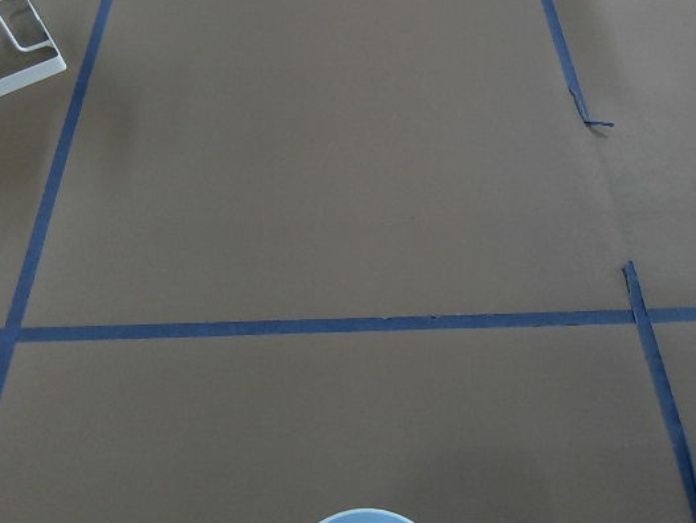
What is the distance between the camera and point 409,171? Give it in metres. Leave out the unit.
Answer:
0.455
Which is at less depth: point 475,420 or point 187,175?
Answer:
point 475,420
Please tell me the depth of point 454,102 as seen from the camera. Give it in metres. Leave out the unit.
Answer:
0.489
